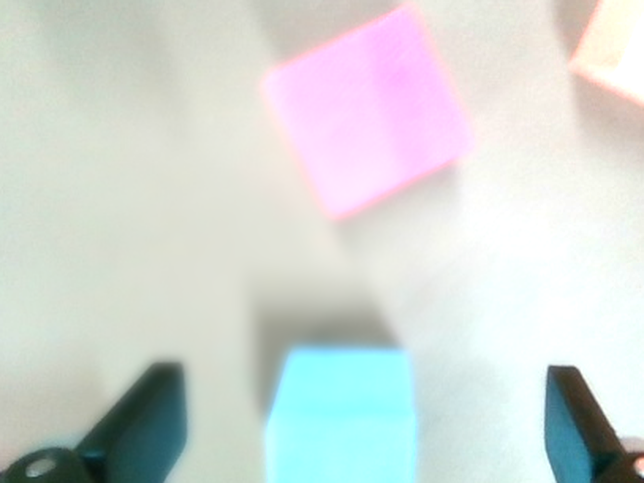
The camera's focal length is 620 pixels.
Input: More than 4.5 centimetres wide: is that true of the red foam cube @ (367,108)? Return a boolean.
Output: True
